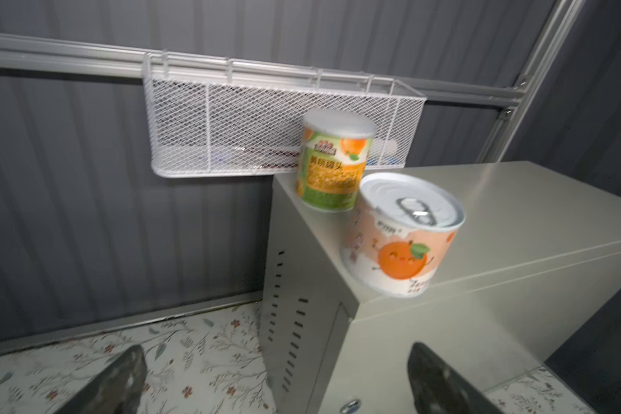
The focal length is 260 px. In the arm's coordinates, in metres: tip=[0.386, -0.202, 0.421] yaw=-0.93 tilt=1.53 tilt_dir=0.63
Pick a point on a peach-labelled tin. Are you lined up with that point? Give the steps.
Peach-labelled tin: at (407, 218)
Going straight down, the gripper lands: below the picture
Offset right in the picture ≈ 0.090 m
Offset up in the picture ≈ 0.094 m
Picture right, in the arm's axes = (cos(yaw), sin(yaw)) = (cos(-0.93), sin(-0.93)) = (0.598, -0.802)
Picture up, in the arm's axes = (-sin(yaw), cos(yaw)) = (0.802, 0.598)
Move = offset right × picture right + offset up × picture up = 0.090 × (0.598, -0.802) + 0.094 × (0.802, 0.598) = (0.129, -0.016) m
Goal = tip + move = (0.386, -0.202) + (0.129, -0.016) = (0.515, -0.218) m
Length of the move = √(0.129² + (-0.016)²) = 0.130 m
Lined up (within 0.02 m)? 0.130 ≥ 0.02, so no
